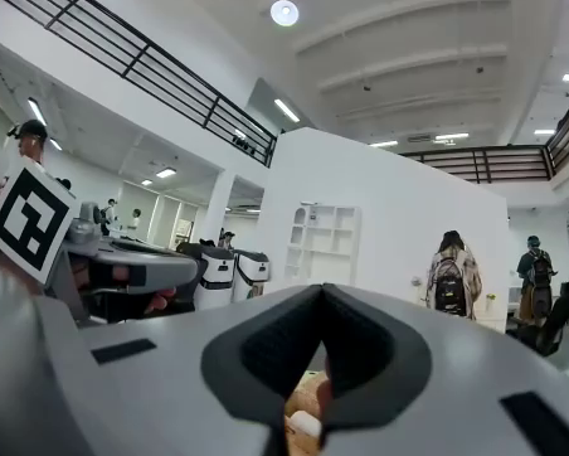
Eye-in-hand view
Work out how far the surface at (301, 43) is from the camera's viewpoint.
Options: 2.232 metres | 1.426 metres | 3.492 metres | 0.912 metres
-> 3.492 metres
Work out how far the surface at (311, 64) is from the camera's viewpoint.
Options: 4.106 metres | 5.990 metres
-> 4.106 metres
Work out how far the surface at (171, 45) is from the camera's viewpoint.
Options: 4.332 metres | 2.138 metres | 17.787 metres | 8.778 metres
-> 2.138 metres
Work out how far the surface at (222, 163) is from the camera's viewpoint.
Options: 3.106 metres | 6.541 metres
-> 3.106 metres
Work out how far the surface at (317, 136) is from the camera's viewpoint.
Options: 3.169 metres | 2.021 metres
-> 3.169 metres
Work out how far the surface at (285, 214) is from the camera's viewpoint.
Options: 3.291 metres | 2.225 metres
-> 3.291 metres
